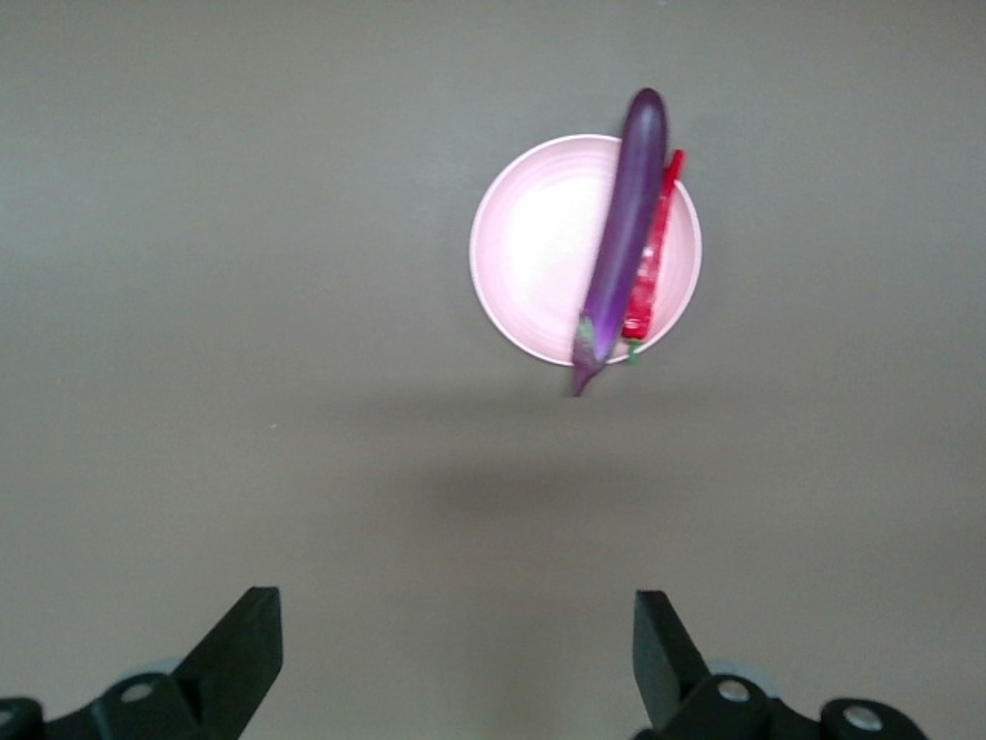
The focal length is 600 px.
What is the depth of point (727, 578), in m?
0.58
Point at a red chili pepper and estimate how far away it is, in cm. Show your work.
Location: (644, 289)
Endpoints: (630, 353), (675, 150)
Span in the image = sqrt((675 - 630)^2 + (353 - 150)^2) = 208 px
Physical span: about 17.3 cm
Distance from the camera = focal length * physical span / span in the image = 600 * 17.3 / 208 = 49.9 cm
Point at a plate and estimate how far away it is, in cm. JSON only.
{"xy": [539, 219], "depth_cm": 53.0}
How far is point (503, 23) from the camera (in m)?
0.51
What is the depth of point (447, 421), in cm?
57.6
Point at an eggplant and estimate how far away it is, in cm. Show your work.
Location: (638, 178)
Endpoints: (590, 378), (656, 93)
Span in the image = sqrt((656 - 590)^2 + (378 - 93)^2) = 293 px
Physical span: about 23.2 cm
Distance from the camera = focal length * physical span / span in the image = 600 * 23.2 / 293 = 47.5 cm
